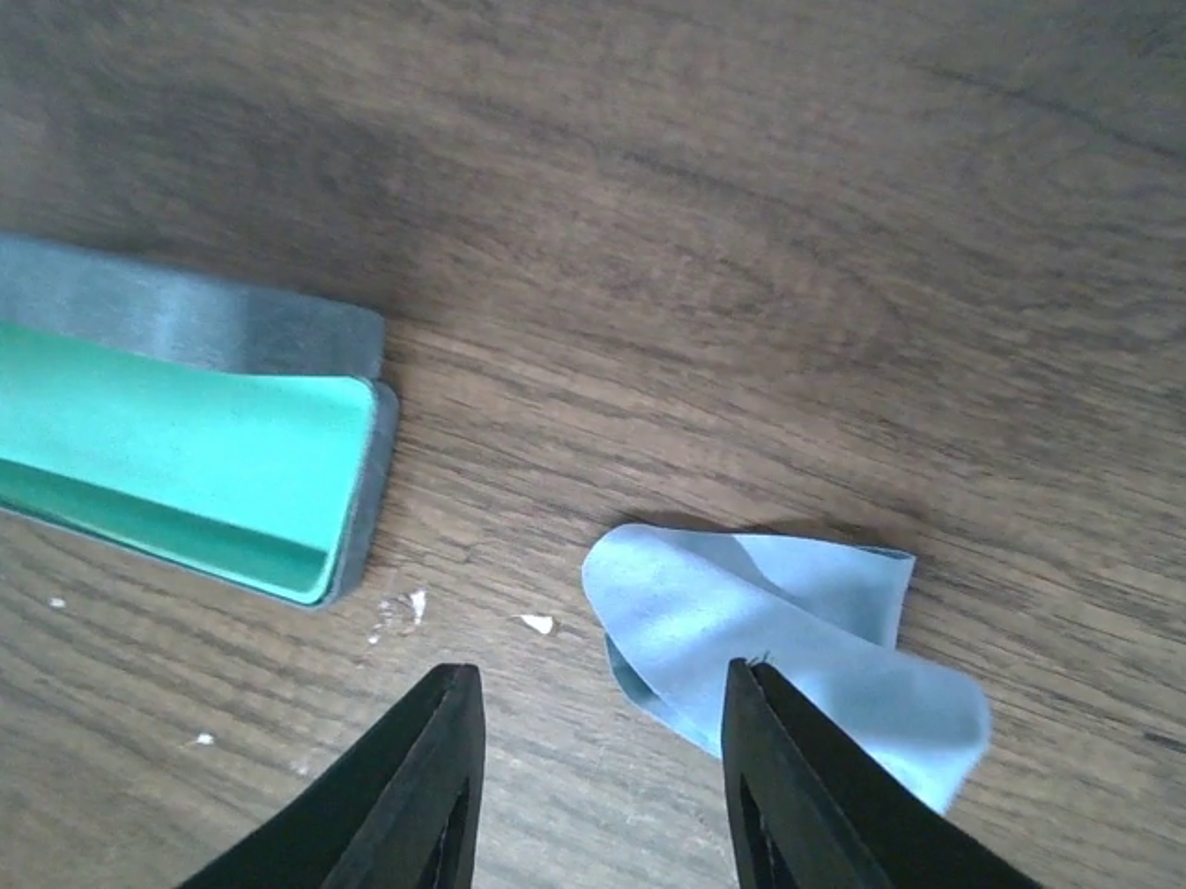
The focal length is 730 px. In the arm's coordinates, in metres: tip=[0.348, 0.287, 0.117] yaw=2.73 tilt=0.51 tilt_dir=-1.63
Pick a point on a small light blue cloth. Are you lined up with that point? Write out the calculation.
Small light blue cloth: at (686, 602)
Spot straight below the gripper: (666, 597)
Offset right in the picture ≈ 0.004 m
Offset up in the picture ≈ 0.000 m
Picture right, in the arm's axes = (cos(yaw), sin(yaw)) = (cos(2.73), sin(2.73)) = (-0.916, 0.400)
Picture up, in the arm's axes = (-sin(yaw), cos(yaw)) = (-0.400, -0.916)
Move = offset right * picture right + offset up * picture up = 0.004 * (-0.916, 0.400) + 0.000 * (-0.400, -0.916) = (-0.004, 0.002) m
Target = tip + move = (0.348, 0.287) + (-0.004, 0.002) = (0.344, 0.289) m
Distance to move = sqrt((-0.004)^2 + 0.002^2) = 0.004 m
Lined up (within 0.02 m)? 0.004 < 0.02, so yes
